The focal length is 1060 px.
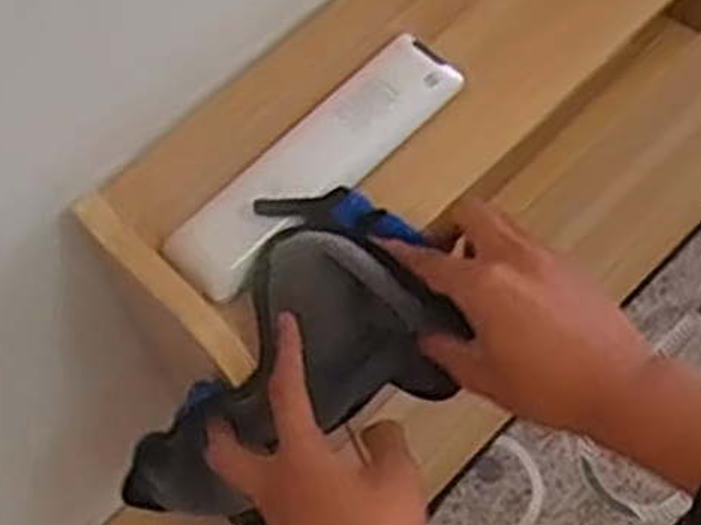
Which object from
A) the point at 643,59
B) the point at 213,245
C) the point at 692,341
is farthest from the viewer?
the point at 692,341

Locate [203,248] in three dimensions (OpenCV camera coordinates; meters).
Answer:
(-0.077, -0.008, 0.560)

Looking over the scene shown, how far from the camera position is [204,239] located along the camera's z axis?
1.839 ft

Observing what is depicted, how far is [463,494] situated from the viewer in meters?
1.02

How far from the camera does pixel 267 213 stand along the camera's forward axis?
1.829ft

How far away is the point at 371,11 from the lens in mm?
609

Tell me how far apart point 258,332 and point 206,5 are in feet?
1.39

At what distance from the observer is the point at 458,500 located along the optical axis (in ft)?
3.31

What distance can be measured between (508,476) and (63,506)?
16.28 inches

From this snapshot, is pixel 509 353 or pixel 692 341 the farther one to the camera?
pixel 692 341

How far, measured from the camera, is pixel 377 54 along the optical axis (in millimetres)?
610

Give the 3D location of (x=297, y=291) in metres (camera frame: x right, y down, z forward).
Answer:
(-0.028, 0.015, 0.557)

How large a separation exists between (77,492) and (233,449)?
18.07 inches

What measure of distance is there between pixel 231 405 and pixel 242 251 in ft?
0.26

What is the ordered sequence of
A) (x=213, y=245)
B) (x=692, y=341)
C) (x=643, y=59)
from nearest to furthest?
(x=213, y=245) → (x=643, y=59) → (x=692, y=341)

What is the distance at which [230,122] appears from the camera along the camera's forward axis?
57.8 centimetres

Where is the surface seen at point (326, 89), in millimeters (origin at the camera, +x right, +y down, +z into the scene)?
(-14, -97, 598)

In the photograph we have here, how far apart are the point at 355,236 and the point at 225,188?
74 mm

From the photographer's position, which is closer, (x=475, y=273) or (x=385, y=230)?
(x=475, y=273)

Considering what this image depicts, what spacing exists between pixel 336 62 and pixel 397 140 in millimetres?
56

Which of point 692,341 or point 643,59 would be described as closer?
point 643,59

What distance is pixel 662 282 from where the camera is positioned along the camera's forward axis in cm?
109.1

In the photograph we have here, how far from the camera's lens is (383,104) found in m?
0.60
